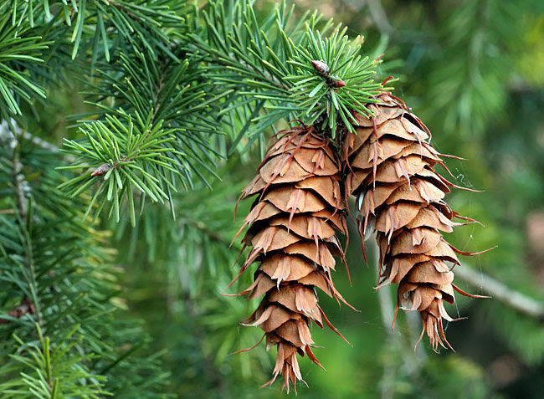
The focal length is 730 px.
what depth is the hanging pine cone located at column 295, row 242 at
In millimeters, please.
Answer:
roughly 238 millimetres
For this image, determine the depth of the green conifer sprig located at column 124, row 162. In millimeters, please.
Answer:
roughly 235 millimetres
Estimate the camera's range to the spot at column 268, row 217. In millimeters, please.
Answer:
roughly 242 millimetres
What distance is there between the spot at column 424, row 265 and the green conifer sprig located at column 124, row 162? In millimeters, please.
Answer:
roughly 102 millimetres
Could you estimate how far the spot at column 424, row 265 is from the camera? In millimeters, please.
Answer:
roughly 235 millimetres
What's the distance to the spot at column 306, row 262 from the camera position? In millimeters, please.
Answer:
roughly 239 millimetres
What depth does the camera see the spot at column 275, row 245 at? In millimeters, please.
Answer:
roughly 237 millimetres
